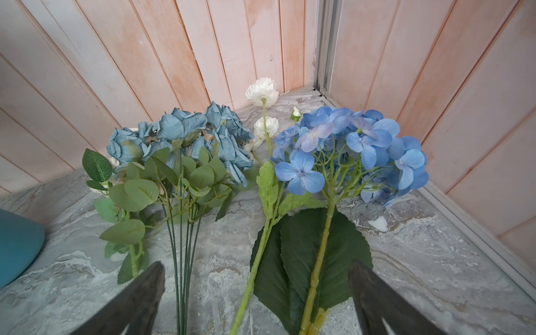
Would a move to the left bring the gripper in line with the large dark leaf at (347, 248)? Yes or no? No.
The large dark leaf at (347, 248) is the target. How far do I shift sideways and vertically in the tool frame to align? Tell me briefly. Move 107 millimetres to the right and 88 millimetres down.
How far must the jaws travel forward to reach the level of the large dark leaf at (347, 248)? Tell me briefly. Approximately 87 millimetres.
